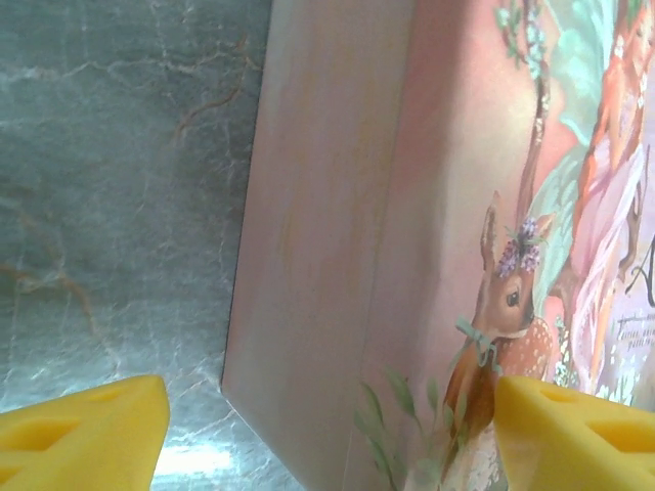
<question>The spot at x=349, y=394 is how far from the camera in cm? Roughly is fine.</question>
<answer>9 centimeters.</answer>
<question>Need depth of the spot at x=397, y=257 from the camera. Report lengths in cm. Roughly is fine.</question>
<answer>8 centimeters.</answer>
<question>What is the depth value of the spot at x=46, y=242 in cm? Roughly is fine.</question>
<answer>11 centimeters.</answer>
